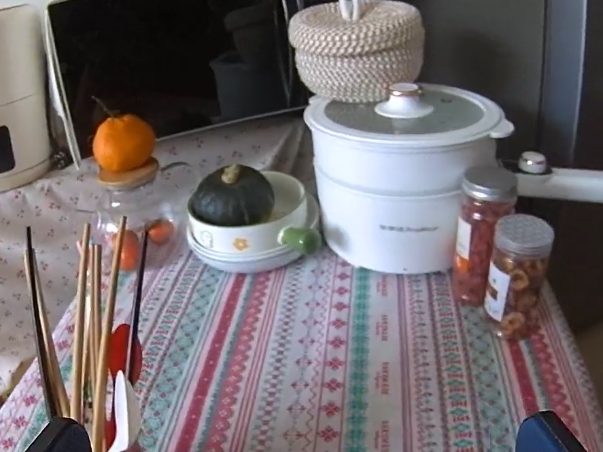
Which side of the green squash at 235,196, left or right as the camera sees it, would you poke so that it slides closer to the wooden chopstick at 102,358?
right

Does `assert z(the green squash at 235,196) >= z(the wooden chopstick at 102,358)` pass, with z the distance along the camera's optical axis?
yes

Suppose you list the objects from nearest to farthest relative to the camera. Is the wooden chopstick at 102,358 listed earlier than the green squash at 235,196?
yes

Which would a vertical shutter slit moving right-to-left across the frame expose first, the green squash at 235,196 or the wooden chopstick at 102,358?
the green squash

In a NumPy image array indexed as img[row, col] with row 0 at the top, is the row index of the wooden chopstick at 102,358 larger than that of the green squash at 235,196?
yes

